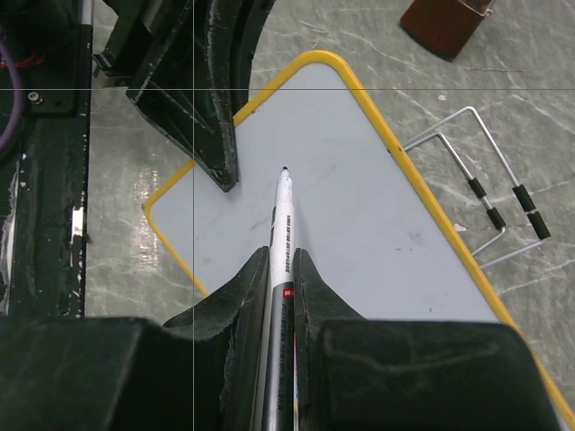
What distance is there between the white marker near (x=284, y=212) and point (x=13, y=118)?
~0.367 m
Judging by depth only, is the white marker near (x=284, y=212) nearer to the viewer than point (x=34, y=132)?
Yep
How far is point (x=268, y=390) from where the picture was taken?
~0.096 m
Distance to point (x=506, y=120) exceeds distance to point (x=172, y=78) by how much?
~0.264 m
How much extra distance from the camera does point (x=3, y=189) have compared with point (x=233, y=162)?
~0.127 m
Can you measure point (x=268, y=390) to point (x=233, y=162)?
~0.154 m
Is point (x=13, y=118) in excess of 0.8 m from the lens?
Nope
